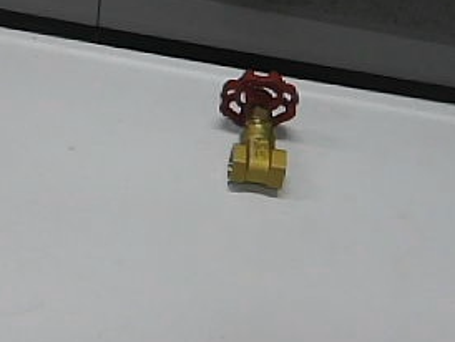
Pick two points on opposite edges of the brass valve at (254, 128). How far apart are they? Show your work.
True size ≈ 7.3 cm
Opposite edges: (247, 183), (263, 73)
Size in pixels = √((263 - 247)² + (183 - 73)²) = 111 px
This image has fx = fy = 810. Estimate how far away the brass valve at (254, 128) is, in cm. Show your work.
Depth = focal length × true size / size in pixels = 810 × 7.3 / 111 = 53.3 cm
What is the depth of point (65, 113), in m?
0.52
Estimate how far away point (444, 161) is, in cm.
56.6
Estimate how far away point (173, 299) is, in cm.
43.8
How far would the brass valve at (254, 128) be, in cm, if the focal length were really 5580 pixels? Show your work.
Depth = focal length × true size / size in pixels = 5580 × 7.3 / 111 = 367.0 cm
